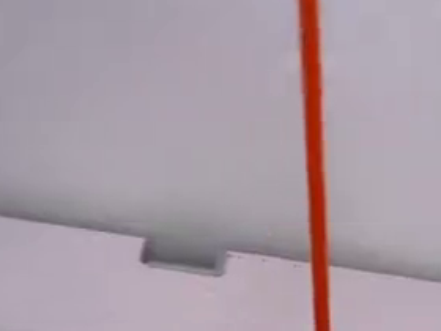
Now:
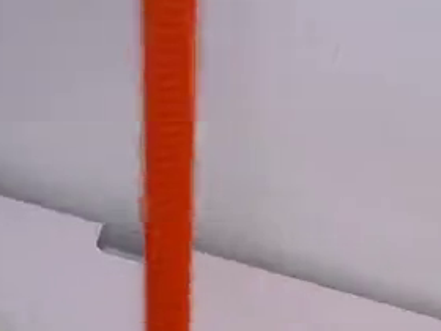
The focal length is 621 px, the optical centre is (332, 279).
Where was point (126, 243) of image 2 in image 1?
[176, 255]
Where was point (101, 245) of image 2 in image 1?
[145, 259]
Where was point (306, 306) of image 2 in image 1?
[359, 297]
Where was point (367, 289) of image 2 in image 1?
[424, 270]
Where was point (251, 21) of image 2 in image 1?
[260, 8]
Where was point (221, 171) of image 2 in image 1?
[254, 169]
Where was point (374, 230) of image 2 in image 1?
[422, 209]
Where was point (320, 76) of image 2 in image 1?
[341, 55]
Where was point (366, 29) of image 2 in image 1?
out of view
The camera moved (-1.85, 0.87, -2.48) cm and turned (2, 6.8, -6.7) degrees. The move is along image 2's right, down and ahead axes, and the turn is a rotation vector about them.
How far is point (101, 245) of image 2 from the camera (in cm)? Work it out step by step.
Match in image 1: (145, 259)
Lens distortion: small
Corrected for the turn = (145, 259) rotated by (-2, -6.8, 6.7) degrees = (64, 253)
Shift in x = 64 - 101 = -37 px
Pixels from centre = 64 - 332 = -268 px
Depth = (focal length * move right - pixels from centre * move ahead) / shift = (621 * (-1.85) - (-268) * (-2.48)) / (-37) = (-1148.85 - 664.64) / (-37) = -1813.49 / (-37) = 49.0 cm
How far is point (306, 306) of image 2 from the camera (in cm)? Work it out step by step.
Match in image 1: (359, 297)
Lens distortion: small
Corrected for the turn = (359, 297) rotated by (-2, -6.8, 6.7) degrees = (282, 317)
Shift in x = 282 - 306 = -24 px
Pixels from centre = 282 - 332 = -50 px
Depth = (focal length * move right - pixels from centre * move ahead) / shift = (621 * (-1.85) - (-50) * (-2.48)) / (-24) = (-1148.85 - 124) / (-24) = -1272.85 / (-24) = 53.0 cm
